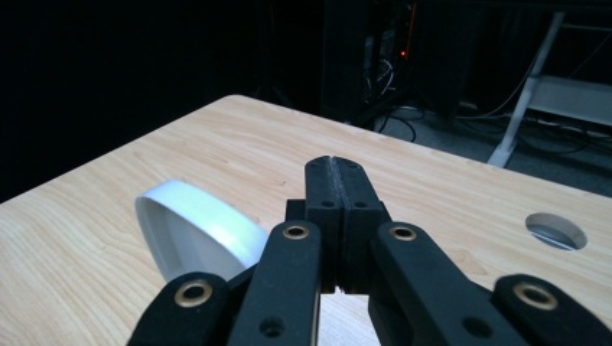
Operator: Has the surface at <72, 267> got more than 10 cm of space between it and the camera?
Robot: yes
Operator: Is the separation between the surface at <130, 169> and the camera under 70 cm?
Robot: yes
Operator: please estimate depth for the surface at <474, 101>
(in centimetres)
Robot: 169.8 cm
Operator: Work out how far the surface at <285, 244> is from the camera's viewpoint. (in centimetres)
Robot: 6.9 cm
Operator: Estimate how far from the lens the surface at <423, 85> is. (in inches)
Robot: 67.3 in
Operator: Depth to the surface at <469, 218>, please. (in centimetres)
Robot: 33.0 cm
